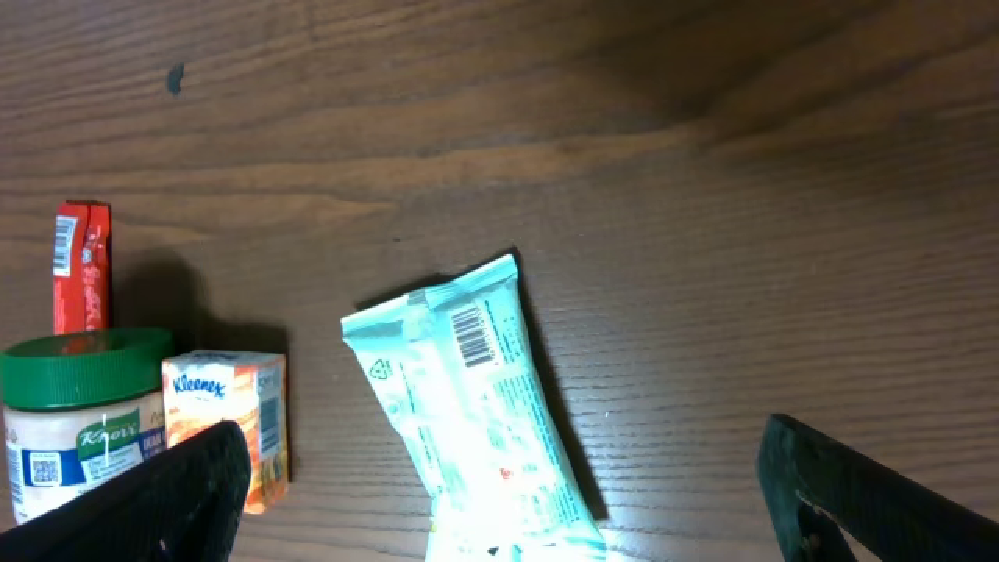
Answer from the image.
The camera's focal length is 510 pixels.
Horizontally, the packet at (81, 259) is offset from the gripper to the left.
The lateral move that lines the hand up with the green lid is 18 cm left.
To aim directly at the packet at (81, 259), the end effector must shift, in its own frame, down.
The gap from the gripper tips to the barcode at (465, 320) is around 12 cm.
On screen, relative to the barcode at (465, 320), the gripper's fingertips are lower.
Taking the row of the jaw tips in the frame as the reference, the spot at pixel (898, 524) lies below it.
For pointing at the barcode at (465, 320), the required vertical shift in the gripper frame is down.
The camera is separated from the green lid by 22 cm.
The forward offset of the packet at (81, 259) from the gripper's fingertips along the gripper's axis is 18 cm.
